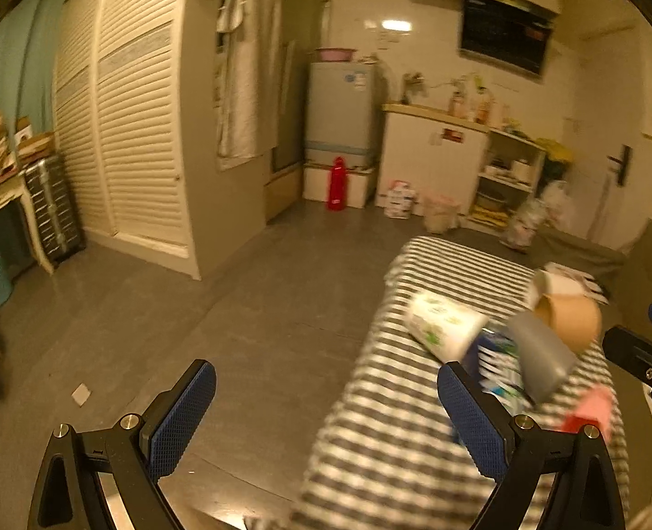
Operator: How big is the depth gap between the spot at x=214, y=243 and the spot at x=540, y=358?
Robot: 102 cm.
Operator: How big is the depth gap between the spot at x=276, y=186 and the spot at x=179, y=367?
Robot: 94 cm.
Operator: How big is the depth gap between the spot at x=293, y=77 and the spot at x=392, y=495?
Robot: 137 cm.
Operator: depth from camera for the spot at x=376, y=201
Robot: 210 cm.
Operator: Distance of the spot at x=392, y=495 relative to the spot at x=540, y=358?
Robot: 20 cm.
